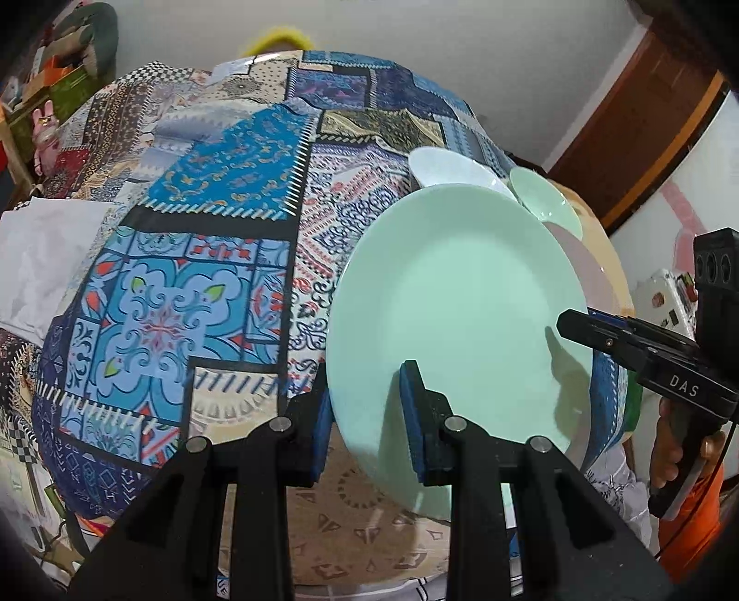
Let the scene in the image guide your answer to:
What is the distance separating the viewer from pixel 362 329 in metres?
0.113

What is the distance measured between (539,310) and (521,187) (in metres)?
0.292

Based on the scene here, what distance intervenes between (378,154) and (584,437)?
370 millimetres

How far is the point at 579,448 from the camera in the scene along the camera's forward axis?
138mm

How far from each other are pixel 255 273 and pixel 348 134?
26.5 cm

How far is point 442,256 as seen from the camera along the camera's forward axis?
0.463ft

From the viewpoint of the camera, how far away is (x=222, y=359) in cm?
17.3

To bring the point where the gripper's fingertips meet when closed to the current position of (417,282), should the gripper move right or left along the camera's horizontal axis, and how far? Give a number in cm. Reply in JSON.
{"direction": "right", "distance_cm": 2.3}

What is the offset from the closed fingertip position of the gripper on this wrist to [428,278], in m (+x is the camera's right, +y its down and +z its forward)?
(0.029, -0.045, 0.006)

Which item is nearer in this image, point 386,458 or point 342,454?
point 386,458

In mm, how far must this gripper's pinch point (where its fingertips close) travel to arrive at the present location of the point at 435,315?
42

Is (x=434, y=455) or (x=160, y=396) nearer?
(x=434, y=455)

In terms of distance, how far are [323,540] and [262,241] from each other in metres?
0.235

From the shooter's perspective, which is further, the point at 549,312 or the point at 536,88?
the point at 536,88

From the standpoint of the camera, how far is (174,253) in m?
0.201

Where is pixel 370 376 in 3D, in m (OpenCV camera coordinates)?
(0.000, 0.031, 0.110)

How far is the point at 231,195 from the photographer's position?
25.3cm

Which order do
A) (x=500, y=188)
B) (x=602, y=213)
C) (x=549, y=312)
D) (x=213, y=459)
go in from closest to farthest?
(x=213, y=459)
(x=549, y=312)
(x=500, y=188)
(x=602, y=213)

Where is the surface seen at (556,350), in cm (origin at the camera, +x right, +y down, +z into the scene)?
(12.6, 3.5, 16.0)

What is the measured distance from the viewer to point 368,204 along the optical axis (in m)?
0.275

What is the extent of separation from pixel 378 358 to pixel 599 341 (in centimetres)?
13.3

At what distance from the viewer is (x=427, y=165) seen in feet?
0.983

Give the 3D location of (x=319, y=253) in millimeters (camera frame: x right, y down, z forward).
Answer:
(-44, -39, 242)

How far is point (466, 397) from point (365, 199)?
21.6 centimetres

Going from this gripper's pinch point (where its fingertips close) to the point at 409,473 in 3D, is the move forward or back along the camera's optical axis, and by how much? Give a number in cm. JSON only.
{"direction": "back", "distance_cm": 3.1}

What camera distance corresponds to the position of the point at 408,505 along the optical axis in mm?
96

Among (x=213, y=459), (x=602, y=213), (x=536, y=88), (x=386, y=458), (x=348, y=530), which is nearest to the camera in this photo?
(x=213, y=459)
